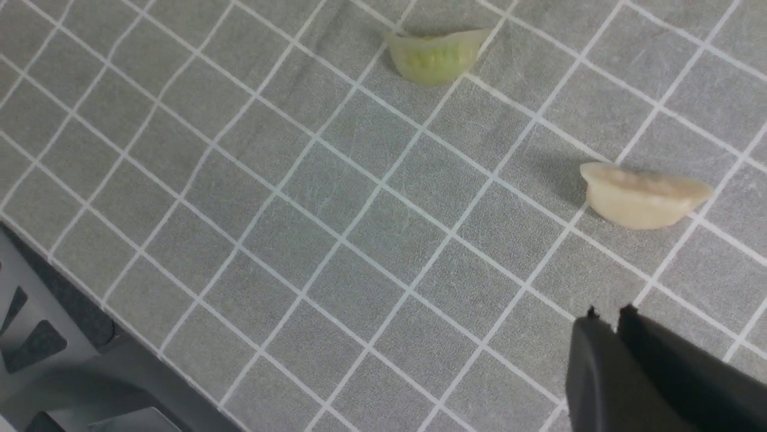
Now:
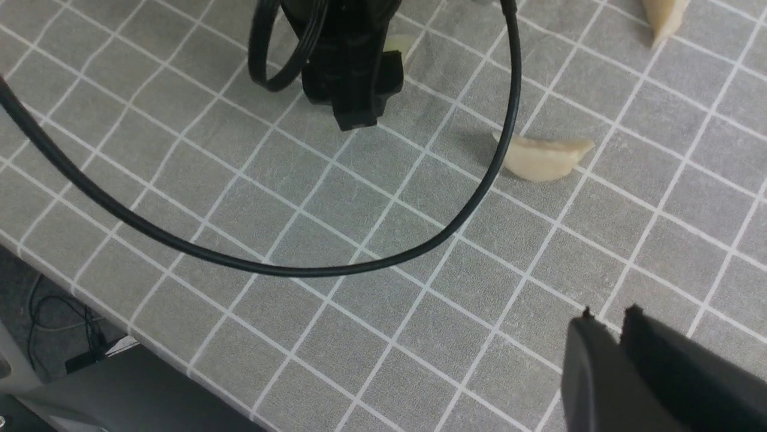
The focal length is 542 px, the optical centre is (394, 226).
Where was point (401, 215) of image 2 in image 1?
[459, 254]
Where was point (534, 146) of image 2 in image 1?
[633, 188]
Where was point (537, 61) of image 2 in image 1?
[647, 65]
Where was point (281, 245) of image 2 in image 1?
[320, 279]
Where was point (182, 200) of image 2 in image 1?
[214, 216]
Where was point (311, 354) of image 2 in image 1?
[348, 407]
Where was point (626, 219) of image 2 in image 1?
[742, 283]
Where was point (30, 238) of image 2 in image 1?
[60, 247]
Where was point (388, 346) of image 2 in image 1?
[434, 409]
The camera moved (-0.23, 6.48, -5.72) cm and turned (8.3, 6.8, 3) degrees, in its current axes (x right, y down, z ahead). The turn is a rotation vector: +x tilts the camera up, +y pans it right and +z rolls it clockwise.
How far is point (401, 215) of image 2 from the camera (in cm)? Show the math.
Match in image 1: (459, 254)
Lens distortion: small
Corrected for the turn = (459, 254) rotated by (-8.3, -6.8, -3) degrees = (398, 332)
Parallax in y = 332 - 215 = 117 px
Pixels from centre = 332 - 226 = 106 px
Depth = (focal length * move down - pixels from centre * move ahead) / parallax = (542 * 6.48 - 106 * (-5.72)) / 117 = (3512.16 - (-606.32)) / 117 = 4118.48 / 117 = 35.2 cm
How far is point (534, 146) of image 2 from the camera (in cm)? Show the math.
Match in image 1: (633, 188)
Lens distortion: small
Corrected for the turn = (633, 188) rotated by (-8.3, -6.8, -3) degrees = (559, 256)
Parallax in y = 256 - 146 = 110 px
Pixels from centre = 256 - 226 = 30 px
Depth = (focal length * move down - pixels from centre * move ahead) / parallax = (542 * 6.48 - 30 * (-5.72)) / 110 = (3512.16 - (-171.6)) / 110 = 3683.76 / 110 = 33.5 cm
